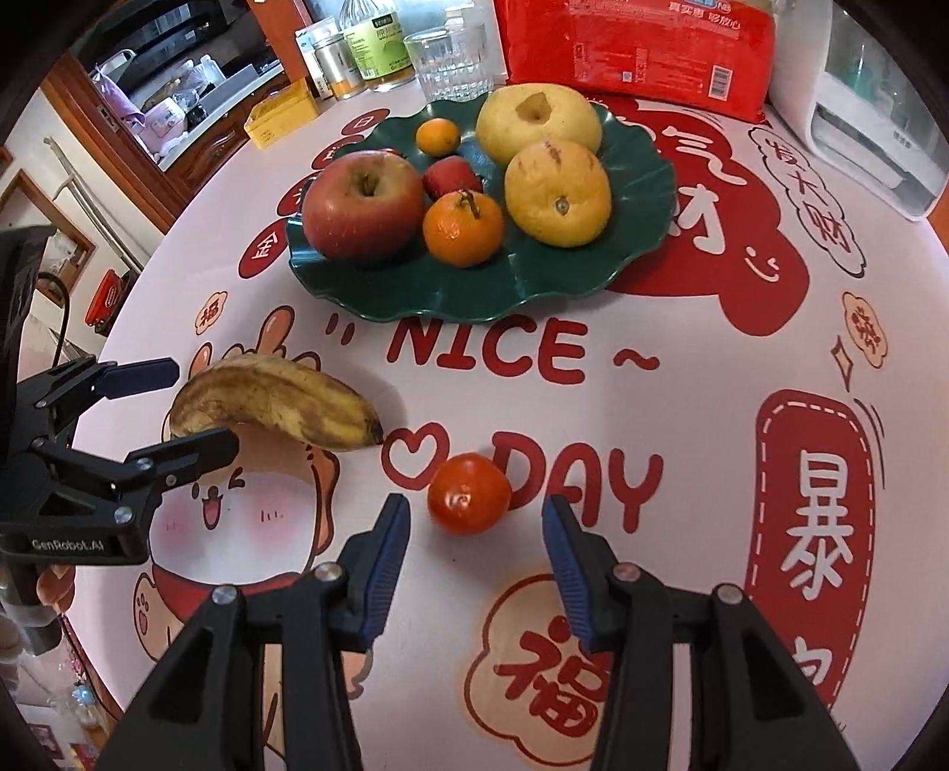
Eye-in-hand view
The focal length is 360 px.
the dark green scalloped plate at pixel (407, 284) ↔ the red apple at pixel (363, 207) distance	5cm
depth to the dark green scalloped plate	17cm
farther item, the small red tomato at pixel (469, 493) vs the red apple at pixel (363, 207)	The red apple
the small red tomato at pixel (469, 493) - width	3cm
